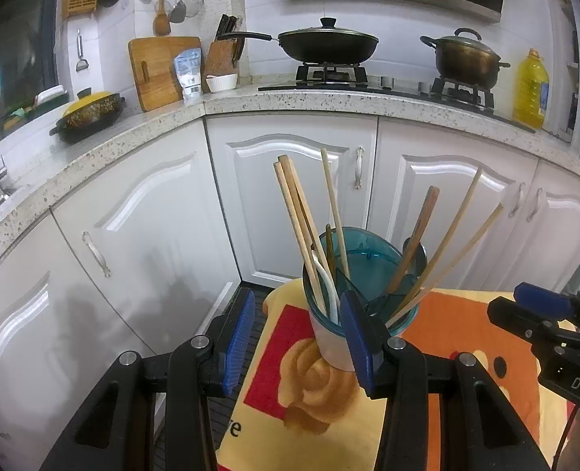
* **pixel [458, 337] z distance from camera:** 28.3 cm
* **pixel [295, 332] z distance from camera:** 32.8 cm
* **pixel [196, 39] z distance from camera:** 74.9 cm
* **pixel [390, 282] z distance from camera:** 23.9 cm
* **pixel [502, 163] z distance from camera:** 41.2 cm
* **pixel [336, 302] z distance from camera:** 25.9 cm
